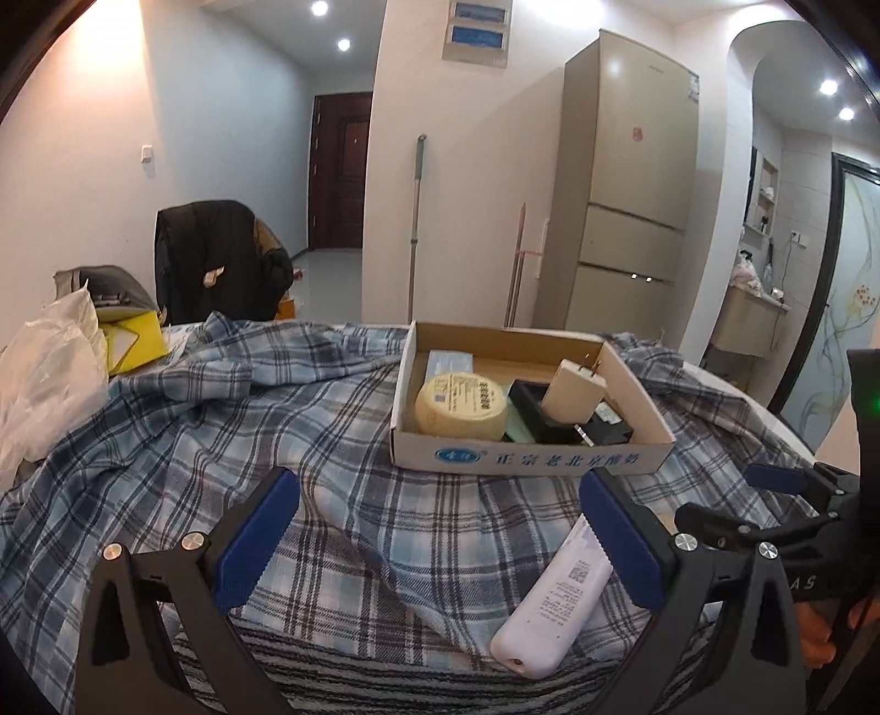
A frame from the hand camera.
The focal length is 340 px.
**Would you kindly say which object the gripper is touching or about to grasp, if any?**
A white remote-like object

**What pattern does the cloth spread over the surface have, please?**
Plaid

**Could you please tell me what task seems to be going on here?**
Sorting items with a gripper

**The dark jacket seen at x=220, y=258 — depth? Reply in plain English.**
Approximately 1.135 meters.

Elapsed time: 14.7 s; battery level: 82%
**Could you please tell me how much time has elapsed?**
14.7 s

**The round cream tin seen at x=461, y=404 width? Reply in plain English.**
Maybe 0.068 meters.

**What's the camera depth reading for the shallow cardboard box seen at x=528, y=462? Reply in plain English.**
0.241 meters from the camera.

